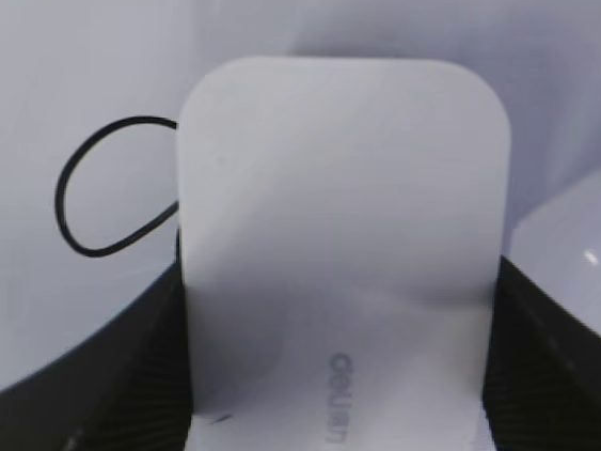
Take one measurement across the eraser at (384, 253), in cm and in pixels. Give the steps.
True size ~ 6.0 cm
Endpoints: (180, 253), (500, 253)
Size in pixels = 500 - 180 = 320 px
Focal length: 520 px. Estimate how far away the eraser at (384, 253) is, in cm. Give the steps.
Distance from the camera = focal length * true size / size in pixels = 520 * 6.0 / 320 = 9.8 cm
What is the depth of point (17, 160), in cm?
14.6
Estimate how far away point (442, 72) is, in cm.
9.1
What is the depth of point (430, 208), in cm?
9.6
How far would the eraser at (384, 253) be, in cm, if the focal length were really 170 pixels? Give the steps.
Distance from the camera = focal length * true size / size in pixels = 170 * 6.0 / 320 = 3.2 cm
